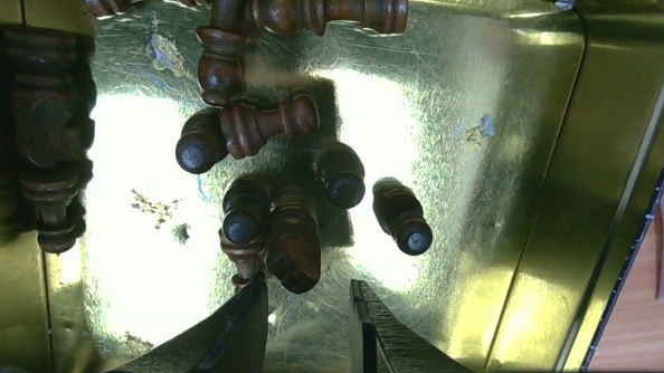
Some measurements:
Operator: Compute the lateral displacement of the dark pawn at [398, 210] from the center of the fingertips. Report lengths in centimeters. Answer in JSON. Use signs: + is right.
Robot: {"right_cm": 2.9}
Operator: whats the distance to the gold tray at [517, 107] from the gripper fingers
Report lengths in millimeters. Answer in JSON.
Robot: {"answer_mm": 92}
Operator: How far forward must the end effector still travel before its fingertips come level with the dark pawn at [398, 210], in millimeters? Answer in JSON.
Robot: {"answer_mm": 22}
